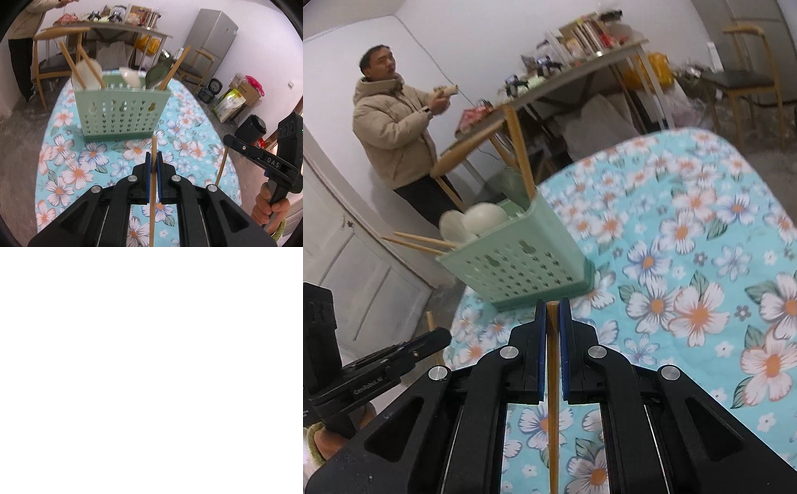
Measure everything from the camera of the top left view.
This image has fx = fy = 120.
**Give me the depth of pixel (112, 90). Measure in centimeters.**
17.6 centimeters.

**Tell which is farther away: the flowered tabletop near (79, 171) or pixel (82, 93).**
The flowered tabletop near (79, 171).

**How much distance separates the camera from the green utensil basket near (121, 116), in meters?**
0.230 meters.

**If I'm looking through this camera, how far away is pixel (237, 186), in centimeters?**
28.9 centimeters.

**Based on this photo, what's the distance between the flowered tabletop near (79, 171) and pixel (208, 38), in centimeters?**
221.7 centimeters.

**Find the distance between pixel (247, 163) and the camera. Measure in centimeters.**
116.1 centimeters.

